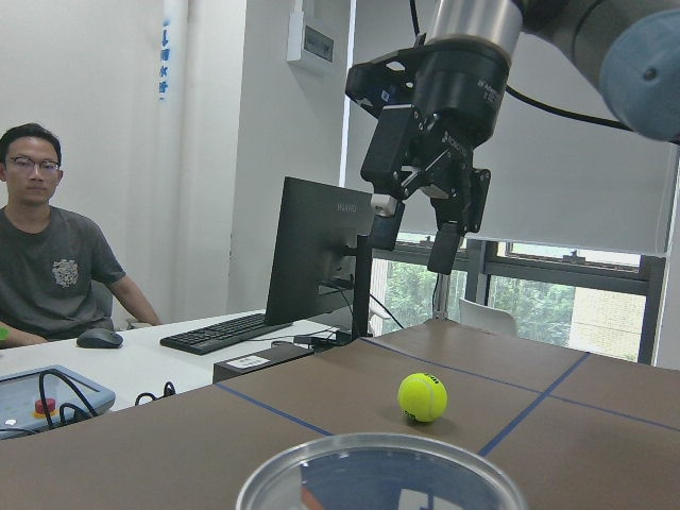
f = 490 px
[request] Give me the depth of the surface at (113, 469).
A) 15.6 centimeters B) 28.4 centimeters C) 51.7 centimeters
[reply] C) 51.7 centimeters
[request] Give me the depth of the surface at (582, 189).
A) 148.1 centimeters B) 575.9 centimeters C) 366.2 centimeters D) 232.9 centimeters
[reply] D) 232.9 centimeters
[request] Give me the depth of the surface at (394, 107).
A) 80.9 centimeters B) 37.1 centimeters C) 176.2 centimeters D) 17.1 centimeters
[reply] B) 37.1 centimeters
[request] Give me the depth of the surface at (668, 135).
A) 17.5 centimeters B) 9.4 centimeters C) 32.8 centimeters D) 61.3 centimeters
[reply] C) 32.8 centimeters
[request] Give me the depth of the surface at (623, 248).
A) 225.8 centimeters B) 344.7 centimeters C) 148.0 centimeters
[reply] A) 225.8 centimeters
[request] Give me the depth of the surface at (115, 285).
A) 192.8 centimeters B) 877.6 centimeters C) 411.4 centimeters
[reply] A) 192.8 centimeters
